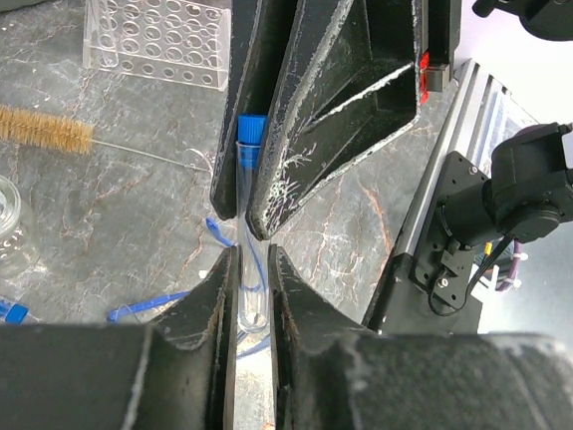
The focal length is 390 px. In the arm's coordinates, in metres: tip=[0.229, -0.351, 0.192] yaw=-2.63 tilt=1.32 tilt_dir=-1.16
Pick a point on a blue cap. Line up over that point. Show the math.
Blue cap: pixel (250, 124)
Spot straight below the gripper: (255, 256)
Offset right in the picture ≈ -0.017 m
Offset up in the picture ≈ 0.031 m
Picture right, in the arm's axes = (cos(yaw), sin(yaw)) = (cos(-2.63), sin(-2.63)) = (-0.872, -0.490)
Picture up, in the arm's axes = (-sin(yaw), cos(yaw)) = (0.490, -0.872)
Move = offset right · picture right + offset up · picture up = -0.017 · (-0.872, -0.490) + 0.031 · (0.490, -0.872) = (0.030, -0.019) m
New position = tip + move = (0.229, -0.351) + (0.030, -0.019) = (0.259, -0.370) m
Distance to move = √(0.030² + (-0.019)²) = 0.036 m
Lined up before moving (within 0.02 m)? 0.036 ≥ 0.02, so no
